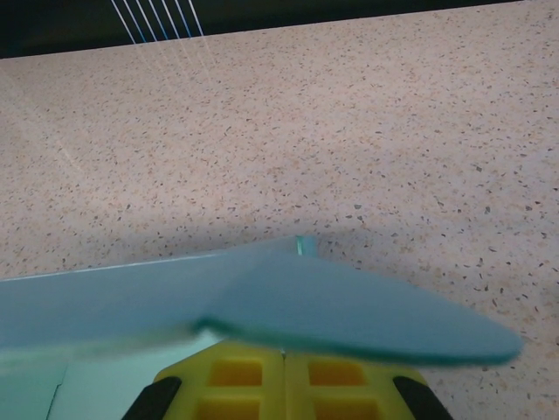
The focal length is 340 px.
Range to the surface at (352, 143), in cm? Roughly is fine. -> 25 cm.
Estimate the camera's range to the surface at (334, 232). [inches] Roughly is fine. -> The depth is 8 in.
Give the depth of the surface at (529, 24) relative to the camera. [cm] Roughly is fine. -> Approximately 29 cm.
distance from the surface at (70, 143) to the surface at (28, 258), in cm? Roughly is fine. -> Somewhere around 14 cm.
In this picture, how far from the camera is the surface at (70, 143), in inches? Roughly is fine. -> Its depth is about 13 in.
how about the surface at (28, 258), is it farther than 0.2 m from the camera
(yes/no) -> yes
